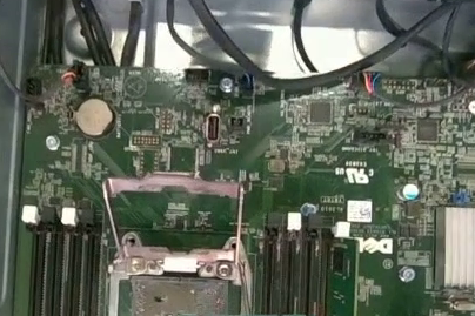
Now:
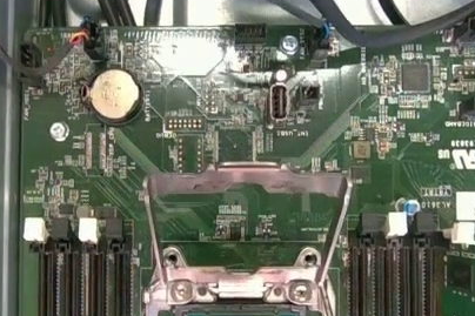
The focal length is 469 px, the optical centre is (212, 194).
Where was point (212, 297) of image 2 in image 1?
[159, 271]
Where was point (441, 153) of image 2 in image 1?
[338, 170]
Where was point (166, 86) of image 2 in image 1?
[133, 112]
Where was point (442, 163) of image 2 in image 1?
[338, 178]
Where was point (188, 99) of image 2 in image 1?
[149, 122]
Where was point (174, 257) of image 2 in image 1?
[133, 240]
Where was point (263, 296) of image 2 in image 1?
[198, 272]
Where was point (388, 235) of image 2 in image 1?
[288, 229]
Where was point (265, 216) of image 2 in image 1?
[202, 212]
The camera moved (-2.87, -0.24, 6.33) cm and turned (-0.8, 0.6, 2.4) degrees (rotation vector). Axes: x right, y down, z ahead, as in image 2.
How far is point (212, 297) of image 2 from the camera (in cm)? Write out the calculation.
Match in image 1: (159, 271)
Lens distortion: small
Without the rotation = (159, 271) rotated by (0.8, -0.6, -2.4) degrees = (157, 267)
Disparity in x = 157 - 212 = -55 px
Pixels from centre = 157 - 212 = -55 px
Depth = (focal length · move right - pixels from centre · move ahead) / disparity = (469 · (-2.87) - (-55) · 6.33) / (-55) = (-1346.03 - (-348.15)) / (-55) = -997.88 / (-55) = 18.1 cm
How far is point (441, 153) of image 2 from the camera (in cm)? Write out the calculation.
Match in image 1: (338, 170)
Lens distortion: small
Without the rotation = (338, 170) rotated by (0.8, -0.6, -2.4) degrees = (332, 158)
Disparity in x = 332 - 441 = -109 px
Pixels from centre = 332 - 212 = 120 px
Depth = (focal length · move right - pixels from centre · move ahead) / disparity = (469 · (-2.87) - 120 · 6.33) / (-109) = (-1346.03 - 759.6) / (-109) = -2105.63 / (-109) = 19.3 cm
